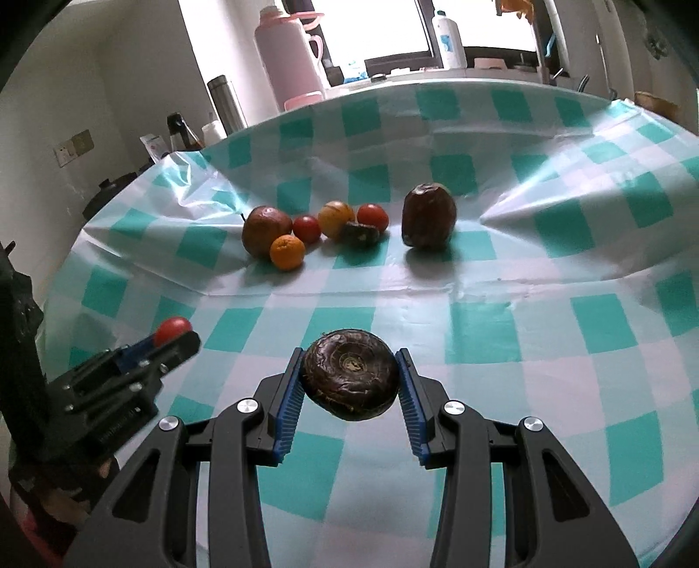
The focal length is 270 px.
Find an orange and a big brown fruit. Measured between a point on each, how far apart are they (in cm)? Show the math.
Orange: at (286, 252), depth ≈ 28.7 cm
Big brown fruit: at (265, 230), depth ≈ 29.8 cm
Offset in the image plane ≈ 4.1 cm
Depth offset = 29.8 − 28.7 = 1.1 cm
Distance = √(offset in the image plane² + depth offset²) = √(4.1² + 1.1²) = 4.2 cm
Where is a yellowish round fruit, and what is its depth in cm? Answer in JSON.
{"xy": [335, 217], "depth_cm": 30.0}
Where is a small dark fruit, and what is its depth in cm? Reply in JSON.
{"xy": [361, 233], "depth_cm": 27.9}
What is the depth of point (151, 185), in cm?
31.3
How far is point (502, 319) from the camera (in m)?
0.181
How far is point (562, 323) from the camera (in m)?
0.158
